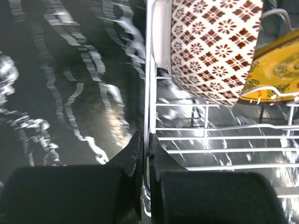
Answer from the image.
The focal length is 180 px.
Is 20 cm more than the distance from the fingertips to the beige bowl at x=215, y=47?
Yes.
